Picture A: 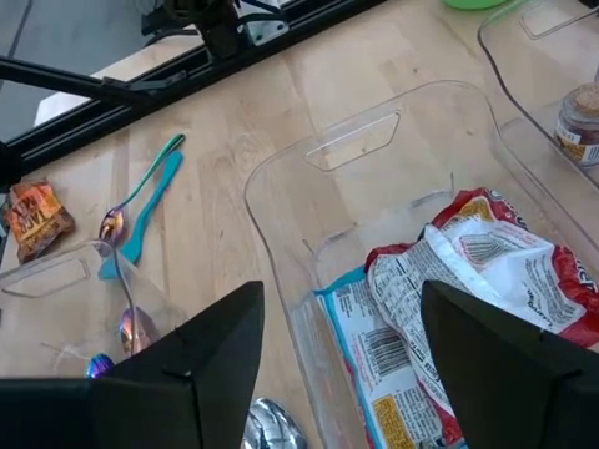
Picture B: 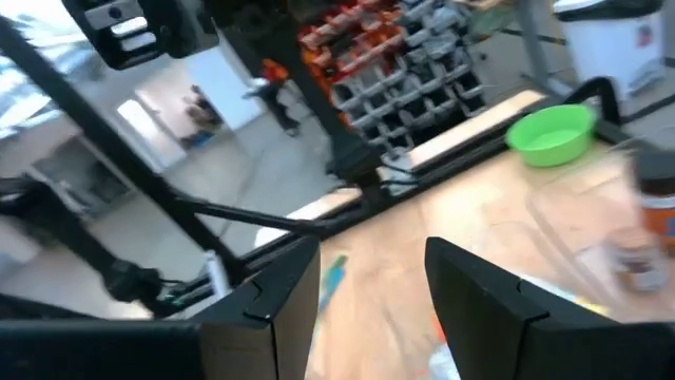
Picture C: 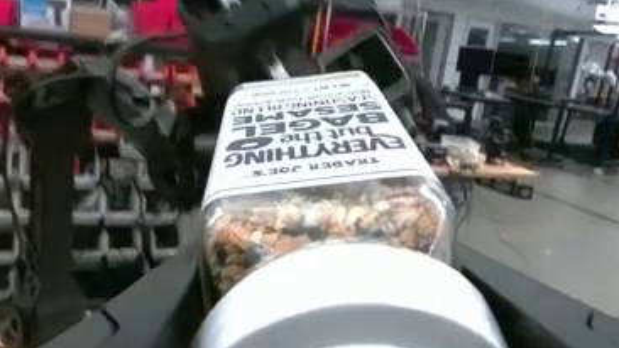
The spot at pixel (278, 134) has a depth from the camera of 113 millimetres.
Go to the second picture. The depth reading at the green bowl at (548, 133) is 574 millimetres.
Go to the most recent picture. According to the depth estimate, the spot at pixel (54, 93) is 538 millimetres from the camera.
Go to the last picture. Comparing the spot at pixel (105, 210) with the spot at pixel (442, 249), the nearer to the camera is the spot at pixel (442, 249).
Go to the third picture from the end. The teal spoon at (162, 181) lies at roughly 471 millimetres from the camera.
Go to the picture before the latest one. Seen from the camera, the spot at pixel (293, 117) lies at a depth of 2714 millimetres.
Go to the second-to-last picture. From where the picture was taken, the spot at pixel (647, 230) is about 323 millimetres away.
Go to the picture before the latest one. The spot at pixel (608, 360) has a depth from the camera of 43 millimetres.
